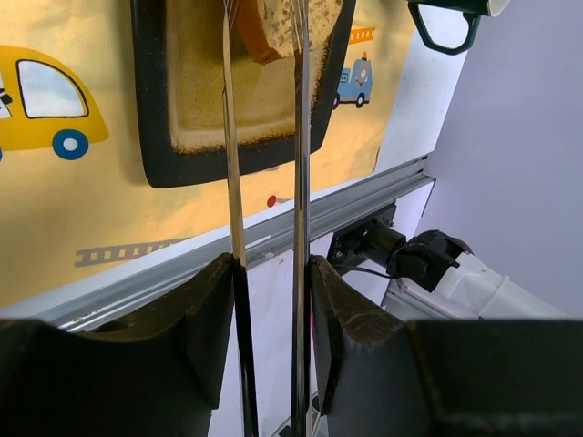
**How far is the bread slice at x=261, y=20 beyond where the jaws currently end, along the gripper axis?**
13.3 cm

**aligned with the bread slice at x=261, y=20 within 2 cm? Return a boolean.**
False

